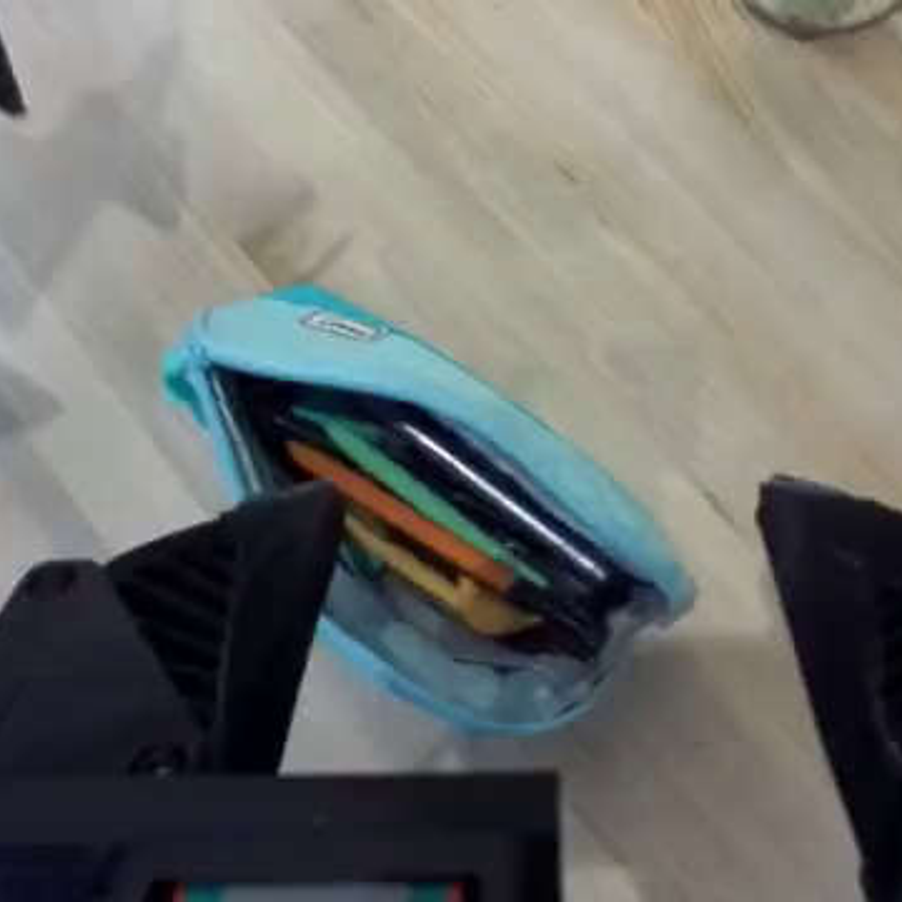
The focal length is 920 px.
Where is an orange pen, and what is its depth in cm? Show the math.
Pixel: (392, 512)
Endpoints: (287, 446), (510, 585)
Span in the image = √((510 − 287)² + (585 − 446)²) = 263 px
Real span ≈ 11.2 cm
Depth = focal length × real span ÷ span in the image = 920 × 11.2 ÷ 263 = 39.2 cm
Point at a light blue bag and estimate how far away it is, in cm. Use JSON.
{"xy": [296, 336], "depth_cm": 37.6}
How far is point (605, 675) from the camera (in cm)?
36.1
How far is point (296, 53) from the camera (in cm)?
47.4
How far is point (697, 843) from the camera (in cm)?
38.4
